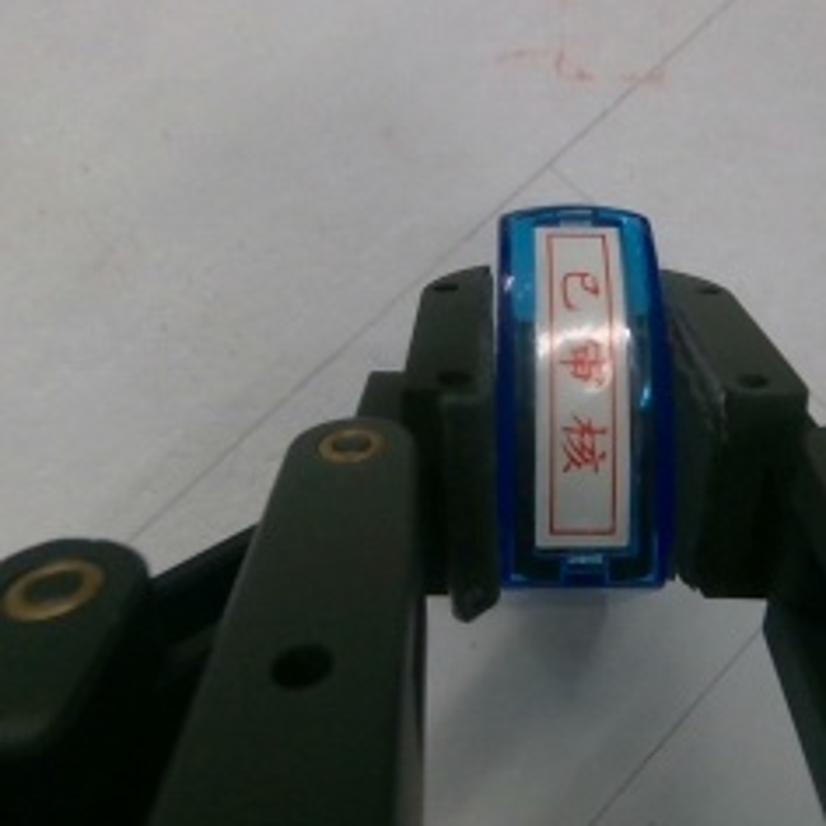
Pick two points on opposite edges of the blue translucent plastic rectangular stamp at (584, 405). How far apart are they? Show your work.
True size ≈ 5.4 cm
Opposite edges: (584, 208), (584, 586)
Apparent size = 586 − 208 = 378 px
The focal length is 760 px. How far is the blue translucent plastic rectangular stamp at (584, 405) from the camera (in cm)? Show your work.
Depth = focal length × true size ÷ apparent size = 760 × 5.4 ÷ 378 = 10.9 cm
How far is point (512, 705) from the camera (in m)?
0.131
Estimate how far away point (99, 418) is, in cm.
14.5
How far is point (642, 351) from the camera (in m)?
0.100
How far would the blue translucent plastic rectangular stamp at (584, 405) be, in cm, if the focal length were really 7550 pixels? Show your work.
Depth = focal length × true size ÷ apparent size = 7550 × 5.4 ÷ 378 = 107.9 cm
